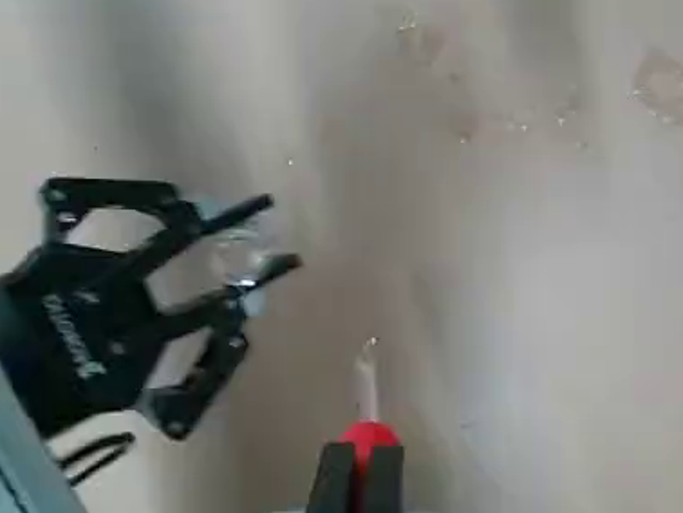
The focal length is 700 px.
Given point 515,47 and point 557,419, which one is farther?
point 557,419

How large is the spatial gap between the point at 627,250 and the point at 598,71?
0.10 meters

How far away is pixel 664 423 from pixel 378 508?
360 mm

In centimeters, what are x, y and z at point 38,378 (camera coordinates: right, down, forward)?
(-12.7, 5.1, 30.9)

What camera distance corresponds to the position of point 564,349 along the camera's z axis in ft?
1.43

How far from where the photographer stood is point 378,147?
0.45m

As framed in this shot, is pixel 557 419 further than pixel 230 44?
No

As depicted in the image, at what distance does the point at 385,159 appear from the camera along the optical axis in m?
0.45

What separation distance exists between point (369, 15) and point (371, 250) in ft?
0.50

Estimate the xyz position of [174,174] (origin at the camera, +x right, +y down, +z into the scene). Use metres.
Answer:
(-0.124, -0.062, 0.537)

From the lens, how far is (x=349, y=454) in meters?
0.14

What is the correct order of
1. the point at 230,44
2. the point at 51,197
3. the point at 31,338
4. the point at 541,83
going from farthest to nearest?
the point at 230,44 > the point at 541,83 > the point at 51,197 > the point at 31,338

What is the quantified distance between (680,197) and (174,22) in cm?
35.7

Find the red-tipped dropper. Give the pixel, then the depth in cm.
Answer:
[367, 409], 51.6 cm

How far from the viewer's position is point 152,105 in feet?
1.73

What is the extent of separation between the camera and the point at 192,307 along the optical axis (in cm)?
35.0

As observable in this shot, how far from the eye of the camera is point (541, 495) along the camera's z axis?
0.47 meters

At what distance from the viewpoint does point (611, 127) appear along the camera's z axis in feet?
1.26
